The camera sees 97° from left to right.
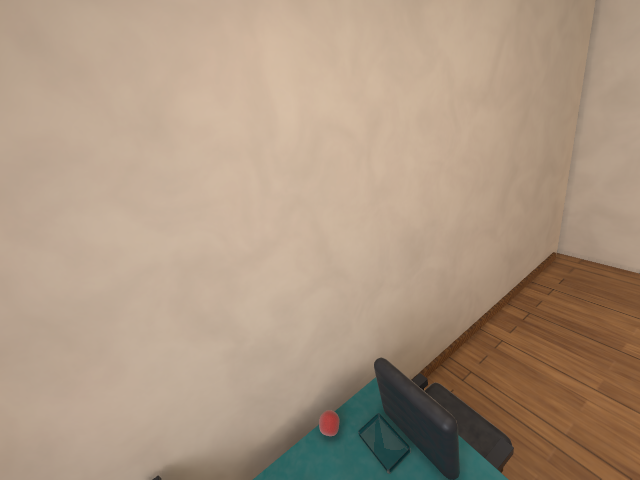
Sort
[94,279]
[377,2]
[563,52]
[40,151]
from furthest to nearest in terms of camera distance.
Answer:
[563,52] > [377,2] > [94,279] > [40,151]

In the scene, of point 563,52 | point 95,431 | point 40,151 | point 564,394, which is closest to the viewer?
point 40,151

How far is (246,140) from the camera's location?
118.0 centimetres

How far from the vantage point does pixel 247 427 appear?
5.243 feet

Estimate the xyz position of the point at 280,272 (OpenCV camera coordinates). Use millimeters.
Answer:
(-200, 165, 1440)

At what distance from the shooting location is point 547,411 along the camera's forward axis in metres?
2.051

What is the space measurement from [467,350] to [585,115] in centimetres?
252.7

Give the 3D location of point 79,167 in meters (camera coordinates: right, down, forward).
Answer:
(-0.784, -0.236, 0.926)

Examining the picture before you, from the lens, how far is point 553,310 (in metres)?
2.779

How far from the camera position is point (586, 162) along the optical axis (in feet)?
9.460

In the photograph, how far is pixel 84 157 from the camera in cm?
92.6

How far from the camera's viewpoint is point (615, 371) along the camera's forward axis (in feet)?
7.128

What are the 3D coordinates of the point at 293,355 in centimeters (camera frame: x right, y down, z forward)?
(-15.3, 66.6, 163.6)

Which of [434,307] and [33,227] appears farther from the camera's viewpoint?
[434,307]

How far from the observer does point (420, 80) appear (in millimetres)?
1589

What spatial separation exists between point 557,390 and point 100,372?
9.610ft

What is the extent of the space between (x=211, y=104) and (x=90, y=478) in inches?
64.58

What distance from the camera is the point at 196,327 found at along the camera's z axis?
4.207 ft

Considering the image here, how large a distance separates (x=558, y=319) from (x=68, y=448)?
11.829 feet

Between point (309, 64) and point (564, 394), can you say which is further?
point (564, 394)

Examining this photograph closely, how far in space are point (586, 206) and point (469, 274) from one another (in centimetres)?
178.7

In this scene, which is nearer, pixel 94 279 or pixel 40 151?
pixel 40 151

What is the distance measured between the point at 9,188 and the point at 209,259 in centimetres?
63.8
